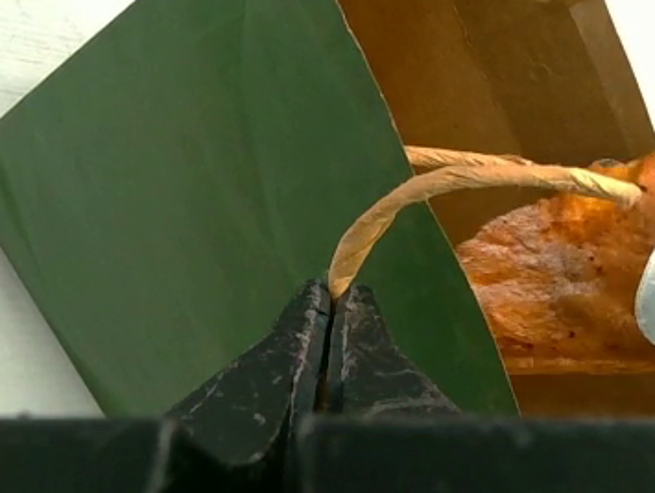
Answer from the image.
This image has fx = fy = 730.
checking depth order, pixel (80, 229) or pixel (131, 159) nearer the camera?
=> Pixel (131, 159).
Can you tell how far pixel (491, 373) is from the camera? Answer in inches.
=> About 6.6 inches.
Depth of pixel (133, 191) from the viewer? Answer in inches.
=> About 9.5 inches.
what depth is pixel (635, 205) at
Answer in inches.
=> About 6.9 inches.
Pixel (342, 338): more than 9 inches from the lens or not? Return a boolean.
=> False
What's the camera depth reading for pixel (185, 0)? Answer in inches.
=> About 7.3 inches.
